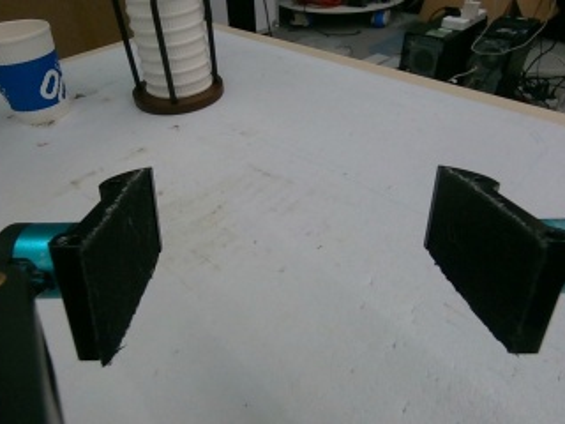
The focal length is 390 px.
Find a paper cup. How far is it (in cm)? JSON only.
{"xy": [11, 45], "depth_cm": 37.1}
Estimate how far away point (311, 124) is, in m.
0.39
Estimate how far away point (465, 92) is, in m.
0.42
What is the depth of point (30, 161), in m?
0.37
